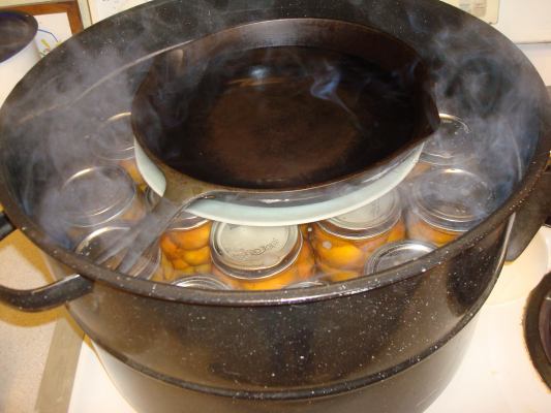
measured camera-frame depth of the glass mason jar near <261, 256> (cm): 66
